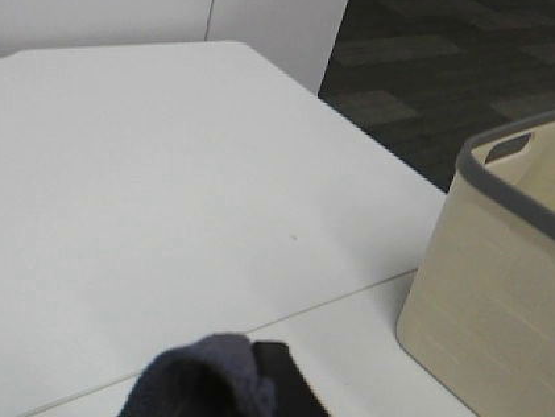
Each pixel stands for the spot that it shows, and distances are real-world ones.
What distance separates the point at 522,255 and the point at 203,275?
0.963ft

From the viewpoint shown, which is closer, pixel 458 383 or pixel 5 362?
pixel 5 362

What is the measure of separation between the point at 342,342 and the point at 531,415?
0.549 ft

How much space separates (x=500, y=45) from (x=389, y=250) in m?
3.394

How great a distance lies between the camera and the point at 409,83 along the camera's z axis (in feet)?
10.100

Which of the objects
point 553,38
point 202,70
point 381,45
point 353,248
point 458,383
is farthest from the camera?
point 553,38

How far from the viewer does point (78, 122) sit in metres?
0.814

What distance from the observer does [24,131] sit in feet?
2.522

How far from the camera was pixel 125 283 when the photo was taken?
605 millimetres

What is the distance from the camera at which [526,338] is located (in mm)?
519

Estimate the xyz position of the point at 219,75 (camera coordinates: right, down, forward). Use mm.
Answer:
(-91, -208, 1021)

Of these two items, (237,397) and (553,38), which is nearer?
(237,397)

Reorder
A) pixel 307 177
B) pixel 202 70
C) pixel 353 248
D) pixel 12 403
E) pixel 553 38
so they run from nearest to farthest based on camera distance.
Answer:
pixel 12 403 → pixel 353 248 → pixel 307 177 → pixel 202 70 → pixel 553 38

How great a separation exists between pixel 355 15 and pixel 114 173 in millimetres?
3203

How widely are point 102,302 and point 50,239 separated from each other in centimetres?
9.8

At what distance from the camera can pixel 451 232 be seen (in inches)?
21.42

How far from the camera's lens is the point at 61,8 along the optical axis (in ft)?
3.173

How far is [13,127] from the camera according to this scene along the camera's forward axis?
30.26 inches

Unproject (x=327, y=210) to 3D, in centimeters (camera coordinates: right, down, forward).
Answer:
(6.0, 0.2, 78.7)

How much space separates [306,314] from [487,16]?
4.059m

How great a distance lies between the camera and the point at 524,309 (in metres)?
0.513

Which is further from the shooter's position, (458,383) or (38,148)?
(38,148)

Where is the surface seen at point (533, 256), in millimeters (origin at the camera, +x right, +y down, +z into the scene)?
(189, 36, 495)
